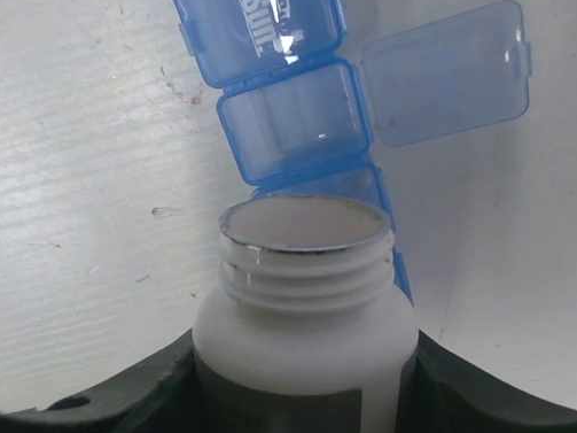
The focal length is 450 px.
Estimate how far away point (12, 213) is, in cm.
16.3
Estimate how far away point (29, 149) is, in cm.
15.1
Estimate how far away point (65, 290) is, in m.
0.178
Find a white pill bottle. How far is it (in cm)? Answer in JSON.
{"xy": [305, 331], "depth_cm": 8.2}
